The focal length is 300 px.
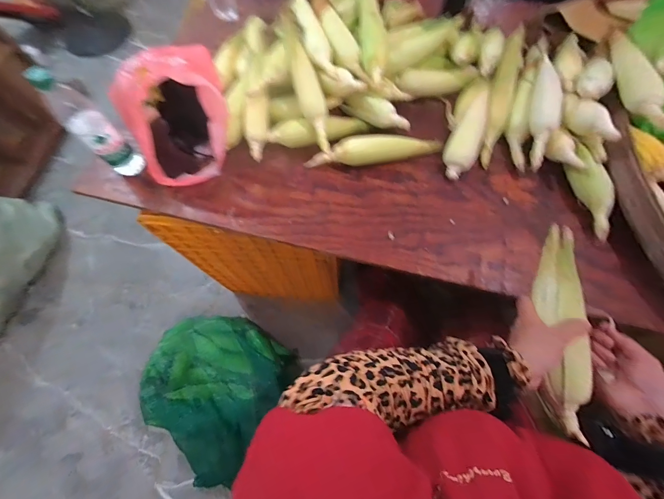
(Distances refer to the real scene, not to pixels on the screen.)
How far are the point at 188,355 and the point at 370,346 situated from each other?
76.9cm

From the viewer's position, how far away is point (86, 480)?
105.1 cm

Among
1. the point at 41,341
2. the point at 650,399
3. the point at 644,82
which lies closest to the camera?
the point at 650,399

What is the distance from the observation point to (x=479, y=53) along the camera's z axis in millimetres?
723

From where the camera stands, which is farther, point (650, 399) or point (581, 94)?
point (581, 94)

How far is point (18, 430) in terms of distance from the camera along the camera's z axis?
112.1cm

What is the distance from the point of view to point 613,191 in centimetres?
57.7

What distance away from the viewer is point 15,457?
108.7 centimetres

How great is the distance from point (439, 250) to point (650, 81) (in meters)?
0.502

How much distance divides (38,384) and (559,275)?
173.4cm

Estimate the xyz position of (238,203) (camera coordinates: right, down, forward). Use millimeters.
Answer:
(-199, -98, 636)

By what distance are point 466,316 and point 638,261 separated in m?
0.318

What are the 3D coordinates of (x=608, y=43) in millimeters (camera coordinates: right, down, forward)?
(613, -456, 659)

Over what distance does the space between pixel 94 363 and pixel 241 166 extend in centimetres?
112.1

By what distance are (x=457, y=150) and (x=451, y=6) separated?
49.4cm

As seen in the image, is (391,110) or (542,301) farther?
(391,110)

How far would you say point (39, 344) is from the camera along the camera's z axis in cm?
123.0

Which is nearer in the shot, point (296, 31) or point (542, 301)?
point (542, 301)

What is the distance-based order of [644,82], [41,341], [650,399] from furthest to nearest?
1. [41,341]
2. [644,82]
3. [650,399]

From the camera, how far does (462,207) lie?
24.46 inches

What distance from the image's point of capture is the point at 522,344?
1.272ft

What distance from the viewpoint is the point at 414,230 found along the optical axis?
0.602m

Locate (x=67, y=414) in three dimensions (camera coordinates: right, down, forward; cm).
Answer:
(-101.1, 63.0, 113.6)
